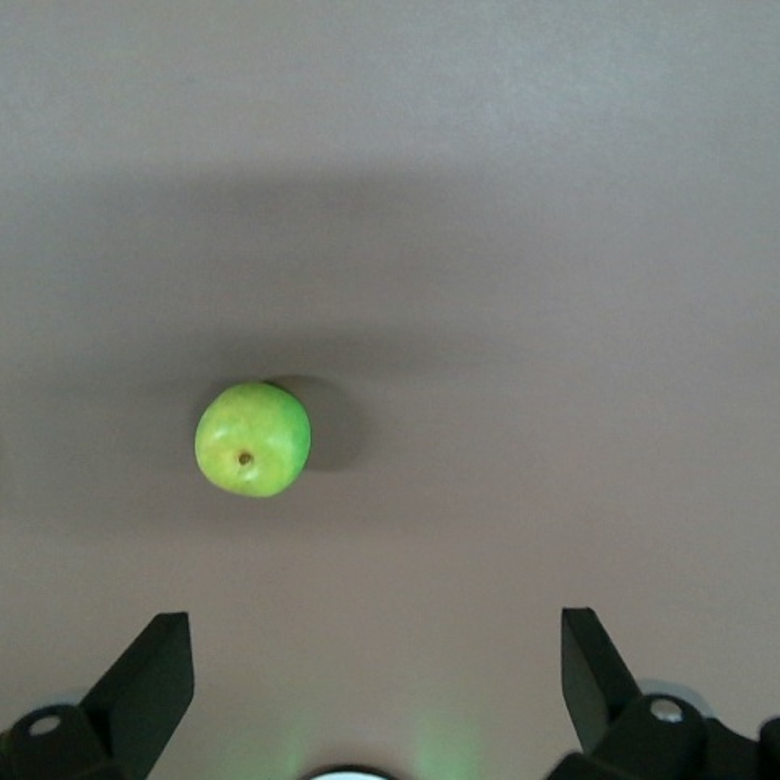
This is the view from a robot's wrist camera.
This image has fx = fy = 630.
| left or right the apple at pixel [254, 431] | Left |
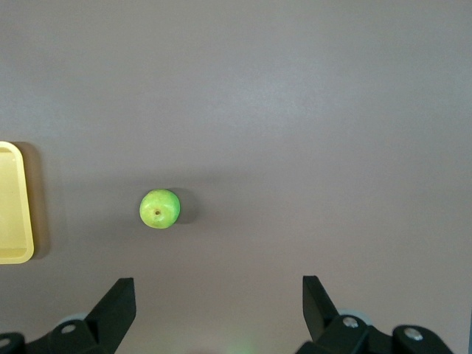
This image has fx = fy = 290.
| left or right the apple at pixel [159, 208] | Left |
